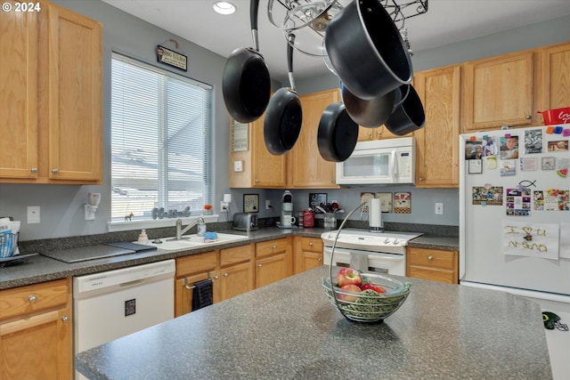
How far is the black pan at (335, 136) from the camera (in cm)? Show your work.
Endpoints: (337, 102), (337, 162)
Actual span ~ 20.9 cm
Span in pixels = 162 - 102 = 60 px
Focal length ~ 330 px
Depth = focal length * actual span / span in pixels = 330 * 20.9 / 60 = 114.9 cm
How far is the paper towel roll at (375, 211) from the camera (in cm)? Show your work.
Endpoints: (374, 197), (376, 229)
Actual span ~ 31.8 cm
Span in pixels = sqrt((376 - 374)**2 + (229 - 197)**2) = 32 px
Depth = focal length * actual span / span in pixels = 330 * 31.8 / 32 = 327.9 cm
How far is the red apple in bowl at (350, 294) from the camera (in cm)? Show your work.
Endpoints: (338, 293), (359, 293)
Actual span ~ 6.7 cm
Span in pixels = 359 - 338 = 21 px
Depth = focal length * actual span / span in pixels = 330 * 6.7 / 21 = 105.3 cm
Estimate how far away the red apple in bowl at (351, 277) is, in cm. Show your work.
Endpoints: (336, 277), (362, 277)
Actual span ~ 8.6 cm
Span in pixels = 362 - 336 = 26 px
Depth = focal length * actual span / span in pixels = 330 * 8.6 / 26 = 109.2 cm
